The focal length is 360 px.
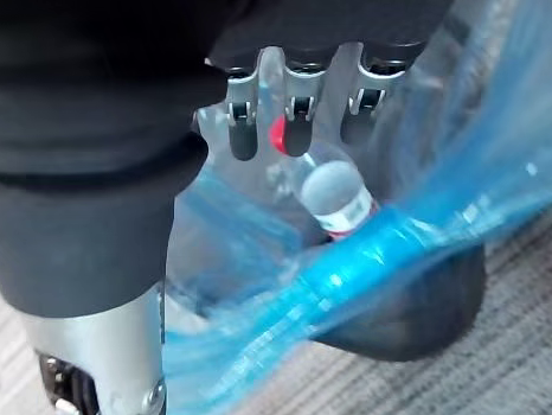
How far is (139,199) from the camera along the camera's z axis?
0.195ft

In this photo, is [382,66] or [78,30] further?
[382,66]

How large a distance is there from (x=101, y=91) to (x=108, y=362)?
2.69 inches

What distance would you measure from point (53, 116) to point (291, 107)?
142mm

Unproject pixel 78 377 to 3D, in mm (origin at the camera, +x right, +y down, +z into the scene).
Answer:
(-50, 43, 85)

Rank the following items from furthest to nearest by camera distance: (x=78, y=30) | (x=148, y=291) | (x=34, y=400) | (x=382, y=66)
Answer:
(x=34, y=400) → (x=382, y=66) → (x=148, y=291) → (x=78, y=30)

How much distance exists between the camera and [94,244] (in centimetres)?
6.5

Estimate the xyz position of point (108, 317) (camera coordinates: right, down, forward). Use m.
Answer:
(-0.039, 0.026, 0.080)

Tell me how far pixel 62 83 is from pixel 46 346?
2.57 inches

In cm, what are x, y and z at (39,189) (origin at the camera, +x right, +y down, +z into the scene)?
(-3.6, -0.3, 5.2)

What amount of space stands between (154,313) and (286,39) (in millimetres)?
77

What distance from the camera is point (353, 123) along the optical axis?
209 mm

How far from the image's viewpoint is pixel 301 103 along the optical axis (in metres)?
0.207

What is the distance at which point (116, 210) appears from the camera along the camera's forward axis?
0.194 ft

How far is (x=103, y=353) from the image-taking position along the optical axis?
8.4cm

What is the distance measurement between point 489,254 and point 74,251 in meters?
0.362

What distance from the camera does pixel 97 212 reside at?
0.058 metres

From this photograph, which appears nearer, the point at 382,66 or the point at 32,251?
the point at 32,251

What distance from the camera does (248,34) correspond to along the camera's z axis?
0.077 meters

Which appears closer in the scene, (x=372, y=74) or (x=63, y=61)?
(x=63, y=61)

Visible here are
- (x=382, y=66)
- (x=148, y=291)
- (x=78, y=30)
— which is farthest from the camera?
(x=382, y=66)

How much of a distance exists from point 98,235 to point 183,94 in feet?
0.097

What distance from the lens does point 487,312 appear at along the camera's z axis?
32.8 centimetres
